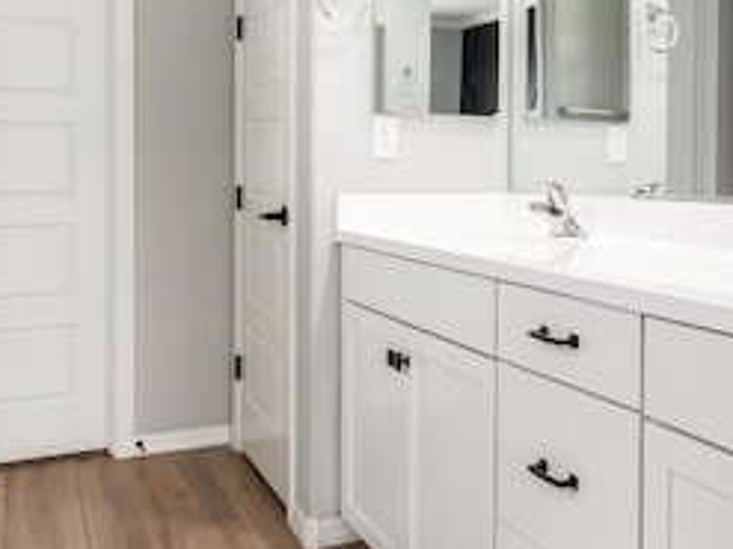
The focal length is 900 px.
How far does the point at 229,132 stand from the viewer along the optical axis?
3.36 metres

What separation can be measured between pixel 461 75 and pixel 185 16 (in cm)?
122

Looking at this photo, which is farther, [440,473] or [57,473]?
[57,473]

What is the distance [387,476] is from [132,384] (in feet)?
4.83

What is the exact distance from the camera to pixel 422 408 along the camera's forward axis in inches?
76.9

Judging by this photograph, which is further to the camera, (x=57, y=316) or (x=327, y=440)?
(x=57, y=316)

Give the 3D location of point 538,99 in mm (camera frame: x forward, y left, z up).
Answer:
(2469, -488, 494)

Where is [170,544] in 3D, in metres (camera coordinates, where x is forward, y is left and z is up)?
(2.63, 0.49, -0.70)

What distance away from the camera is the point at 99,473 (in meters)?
3.24

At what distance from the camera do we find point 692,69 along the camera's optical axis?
1.91 meters

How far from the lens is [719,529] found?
108cm

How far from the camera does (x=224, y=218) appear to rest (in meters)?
3.40

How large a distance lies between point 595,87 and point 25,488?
7.07 feet

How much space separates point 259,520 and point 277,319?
57 cm

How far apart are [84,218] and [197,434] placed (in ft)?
2.81

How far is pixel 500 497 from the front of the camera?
1.64 meters

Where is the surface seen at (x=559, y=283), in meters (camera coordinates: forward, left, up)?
(1.41, -0.31, -0.01)

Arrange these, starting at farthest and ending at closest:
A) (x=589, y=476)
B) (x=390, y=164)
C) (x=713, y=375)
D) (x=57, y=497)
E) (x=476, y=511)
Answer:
1. (x=57, y=497)
2. (x=390, y=164)
3. (x=476, y=511)
4. (x=589, y=476)
5. (x=713, y=375)

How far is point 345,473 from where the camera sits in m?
2.46

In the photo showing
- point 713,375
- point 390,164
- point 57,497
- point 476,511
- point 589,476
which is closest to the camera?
point 713,375

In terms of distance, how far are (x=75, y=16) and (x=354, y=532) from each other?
195 cm

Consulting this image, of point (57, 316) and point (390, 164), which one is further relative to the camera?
point (57, 316)

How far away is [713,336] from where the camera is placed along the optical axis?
3.52 ft
